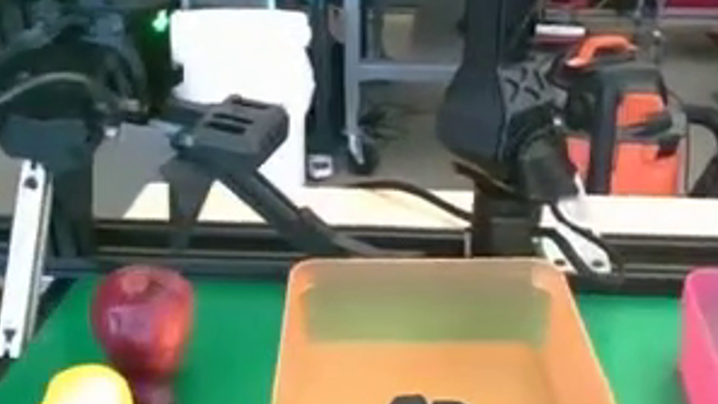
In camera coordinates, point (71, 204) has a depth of 2 ft.
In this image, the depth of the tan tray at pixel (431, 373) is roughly 2 ft.
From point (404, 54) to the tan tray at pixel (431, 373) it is 9 ft.
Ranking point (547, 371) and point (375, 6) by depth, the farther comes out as point (375, 6).
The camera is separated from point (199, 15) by 8 ft.
